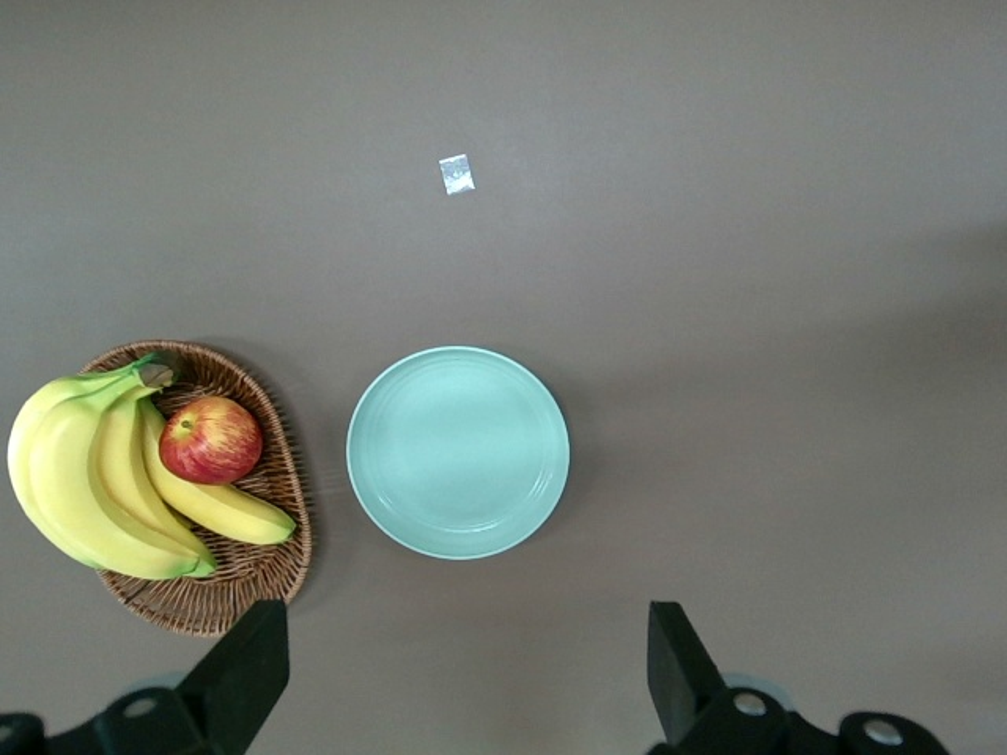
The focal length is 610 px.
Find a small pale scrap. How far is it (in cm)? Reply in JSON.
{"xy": [457, 172], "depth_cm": 51.9}
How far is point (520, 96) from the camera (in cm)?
50.7
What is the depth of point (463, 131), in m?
0.512
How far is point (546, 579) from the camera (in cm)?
59.3
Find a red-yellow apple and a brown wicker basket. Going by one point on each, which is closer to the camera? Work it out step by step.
Red-yellow apple: at (211, 439), depth ≈ 48.5 cm
Brown wicker basket: at (205, 606), depth ≈ 56.9 cm
Depths: 48.5 < 56.9
Closer to the camera: red-yellow apple
